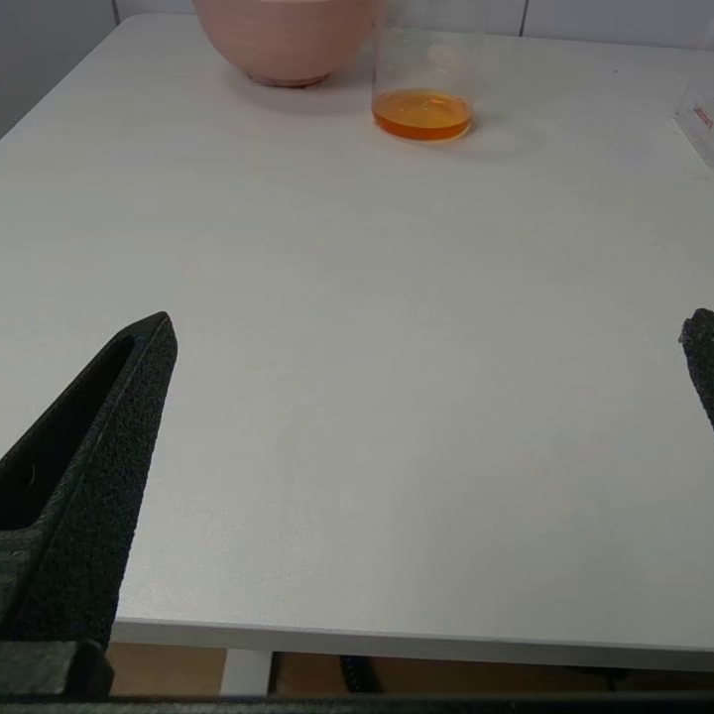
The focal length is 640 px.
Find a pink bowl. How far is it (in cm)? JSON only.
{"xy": [289, 41], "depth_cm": 45.6}
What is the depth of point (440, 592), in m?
0.215
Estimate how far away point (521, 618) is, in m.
0.210
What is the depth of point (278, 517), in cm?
23.3
